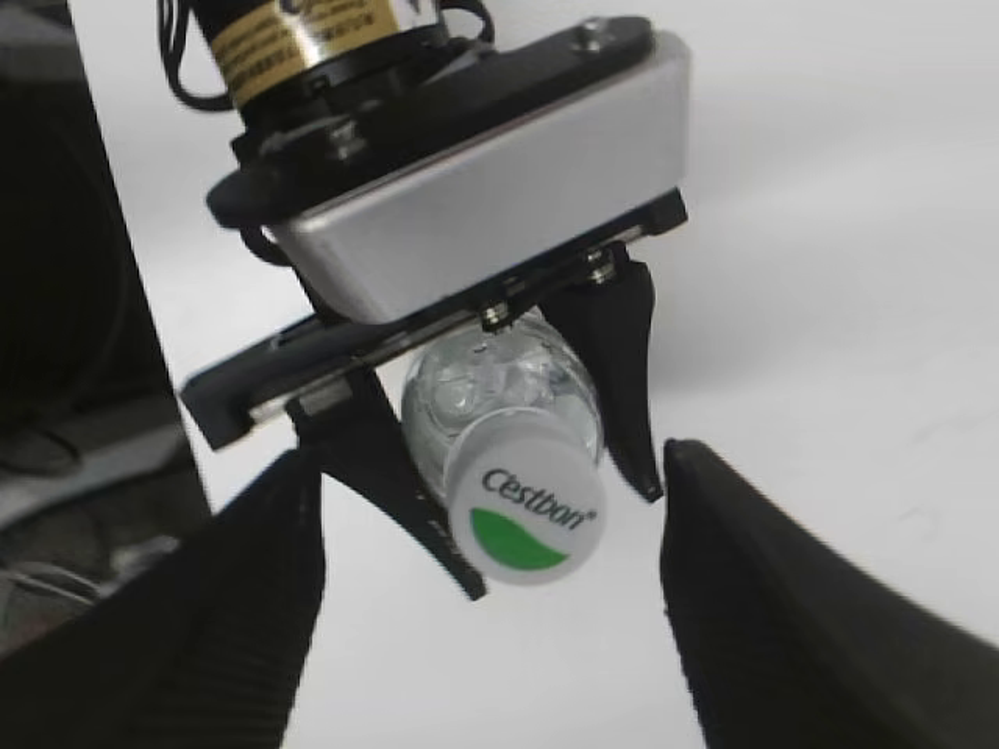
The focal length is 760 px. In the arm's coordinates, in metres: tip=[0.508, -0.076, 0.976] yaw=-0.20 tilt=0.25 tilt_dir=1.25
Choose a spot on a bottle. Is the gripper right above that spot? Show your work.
Bottle: pixel (533, 529)
Going straight down, the gripper lands at: (489, 455)
Gap right in the picture ≈ 0.009 m
Gap up in the picture ≈ -0.015 m
Picture right, in the arm's axes = (cos(yaw), sin(yaw)) = (cos(-0.20), sin(-0.20)) = (0.980, -0.199)
Picture up, in the arm's axes = (-sin(yaw), cos(yaw)) = (0.199, 0.980)
Move = gap right × picture right + gap up × picture up = 0.009 × (0.980, -0.199) + (-0.015) × (0.199, 0.980) = (0.006, -0.016) m
New position = tip + move = (0.508, -0.076) + (0.006, -0.016) = (0.514, -0.092) m
Length of the move = √(0.006² + (-0.016)²) = 0.017 m
Lined up (within 0.02 m)? 0.017 < 0.02, so yes
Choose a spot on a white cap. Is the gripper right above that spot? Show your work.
White cap: pixel (522, 482)
Going straight down, the gripper lands at: (489, 455)
Gap right in the picture ≈ 0.007 m
Gap up in the picture ≈ -0.006 m
Picture right, in the arm's axes = (cos(yaw), sin(yaw)) = (cos(-0.20), sin(-0.20)) = (0.980, -0.199)
Picture up, in the arm's axes = (-sin(yaw), cos(yaw)) = (0.199, 0.980)
Move = gap right × picture right + gap up × picture up = 0.007 × (0.980, -0.199) + (-0.006) × (0.199, 0.980) = (0.006, -0.007) m
New position = tip + move = (0.508, -0.076) + (0.006, -0.007) = (0.514, -0.083) m
Length of the move = √(0.006² + (-0.007)²) = 0.009 m
Lined up (within 0.02 m)? 0.009 < 0.02, so yes
